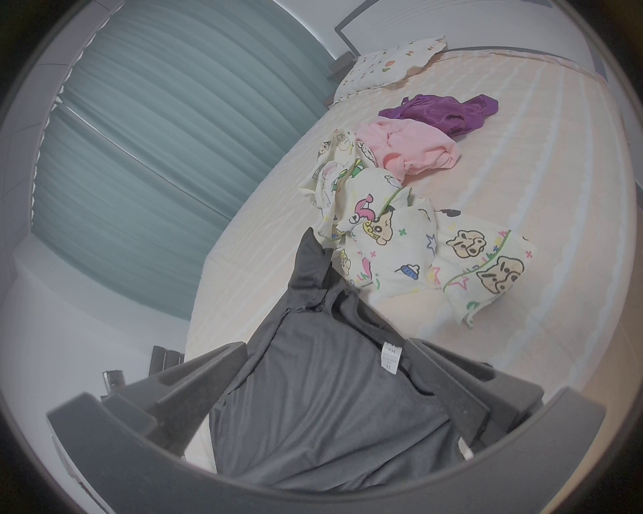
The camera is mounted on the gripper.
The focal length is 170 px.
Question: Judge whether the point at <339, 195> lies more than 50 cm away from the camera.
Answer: Nope.

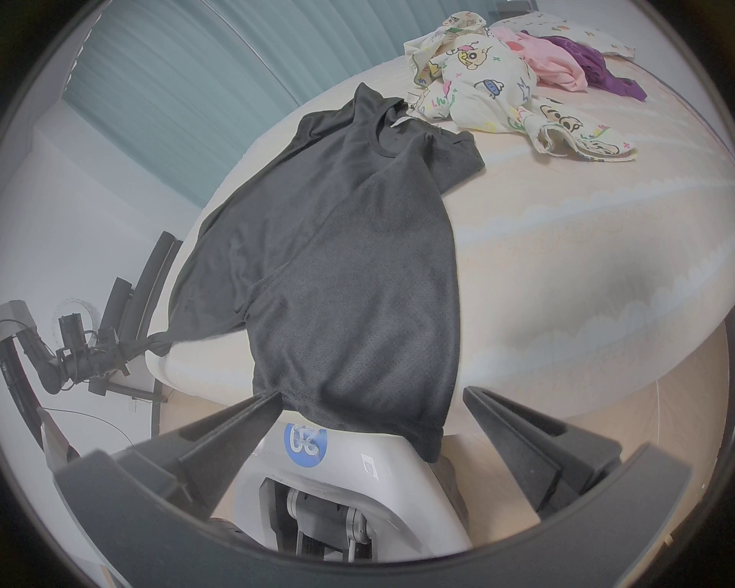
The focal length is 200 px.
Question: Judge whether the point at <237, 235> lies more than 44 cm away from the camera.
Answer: Nope.

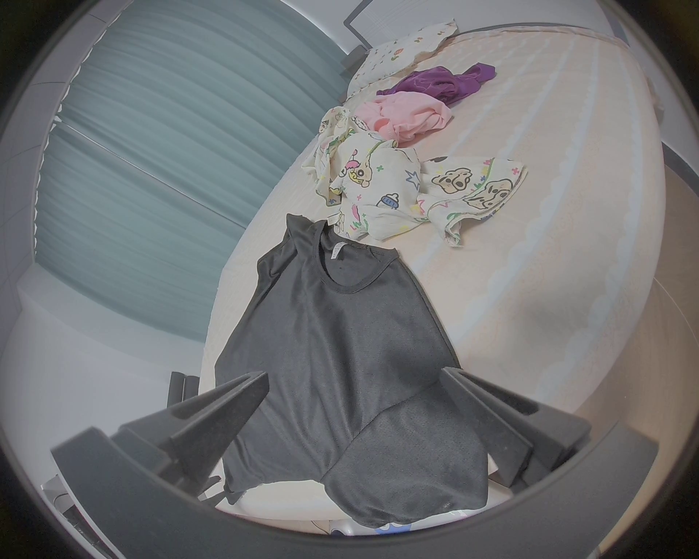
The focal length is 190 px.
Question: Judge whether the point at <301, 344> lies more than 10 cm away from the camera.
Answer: Yep.

